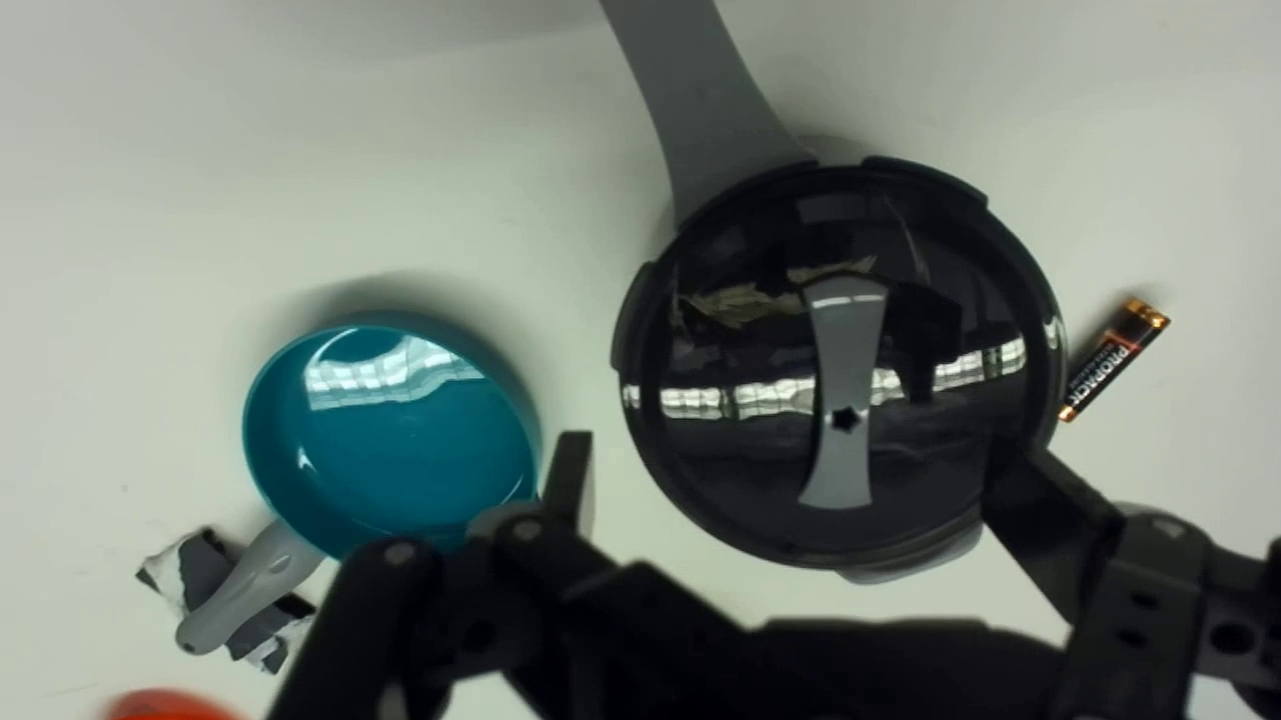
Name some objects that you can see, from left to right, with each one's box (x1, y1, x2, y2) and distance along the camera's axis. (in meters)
- crumpled plastic wrapper: [136, 528, 315, 675]; 0.337 m
- teal frying pan: [176, 312, 539, 654]; 0.300 m
- black pot lid: [613, 160, 1064, 568]; 0.180 m
- black orange battery: [1059, 298, 1170, 422]; 0.259 m

